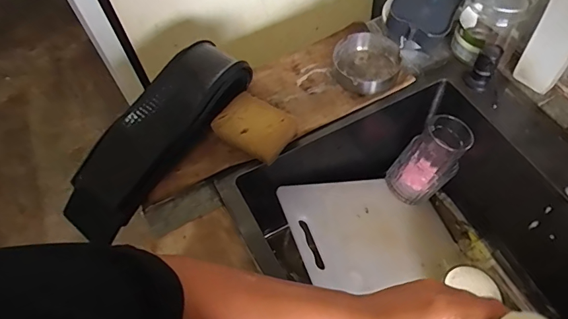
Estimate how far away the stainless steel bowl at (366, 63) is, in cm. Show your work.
Endpoints: (333, 63), (401, 63)
Physical span ≈ 10.0 cm
Span in pixels = 401 - 333 = 68 px
Focal length ≈ 430 px
Distance = focal length · physical span / span in pixels = 430 · 10.0 / 68 = 63.2 cm
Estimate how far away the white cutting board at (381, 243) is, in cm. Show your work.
Endpoints: (276, 191), (463, 261)
Physical span ≈ 30.5 cm
Span in pixels = √((463 - 276)² + (261 - 191)²) = 200 px
Distance = focal length · physical span / span in pixels = 430 · 30.5 / 200 = 65.6 cm
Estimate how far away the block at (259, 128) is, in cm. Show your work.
Endpoints: (223, 110), (287, 145)
Physical span ≈ 9.9 cm
Span in pixels = √((287 - 223)² + (145 - 110)²) = 73 px
Distance = focal length · physical span / span in pixels = 430 · 9.9 / 73 = 58.3 cm
